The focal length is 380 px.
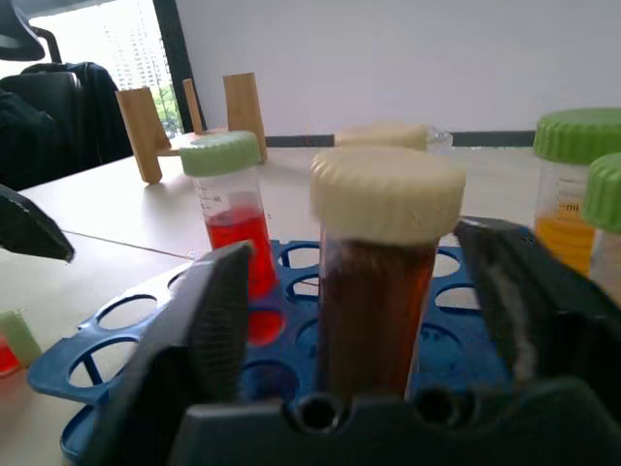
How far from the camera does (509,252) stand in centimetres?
7.6

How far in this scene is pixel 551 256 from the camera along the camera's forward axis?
74mm

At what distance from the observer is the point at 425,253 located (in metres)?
0.09

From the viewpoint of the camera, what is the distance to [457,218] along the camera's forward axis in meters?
0.08

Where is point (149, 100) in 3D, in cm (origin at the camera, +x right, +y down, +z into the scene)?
(-24.2, -20.6, 58.9)

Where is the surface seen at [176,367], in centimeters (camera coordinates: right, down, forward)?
(-2.2, 2.3, 6.5)

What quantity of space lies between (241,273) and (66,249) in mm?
132

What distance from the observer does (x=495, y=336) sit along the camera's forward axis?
0.08 metres

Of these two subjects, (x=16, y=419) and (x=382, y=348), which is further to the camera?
(x=16, y=419)

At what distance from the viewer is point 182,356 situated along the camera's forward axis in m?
0.06

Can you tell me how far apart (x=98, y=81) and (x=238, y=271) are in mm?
1325

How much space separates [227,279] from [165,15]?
1004 mm

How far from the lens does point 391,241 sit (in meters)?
0.08

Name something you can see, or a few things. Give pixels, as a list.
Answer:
- green cap (11, 334)
- yellow tubes (572, 204)
- maroon tube (379, 291)

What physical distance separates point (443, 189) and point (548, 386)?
0.04m

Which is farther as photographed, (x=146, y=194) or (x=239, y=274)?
(x=146, y=194)

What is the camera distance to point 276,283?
0.20 m
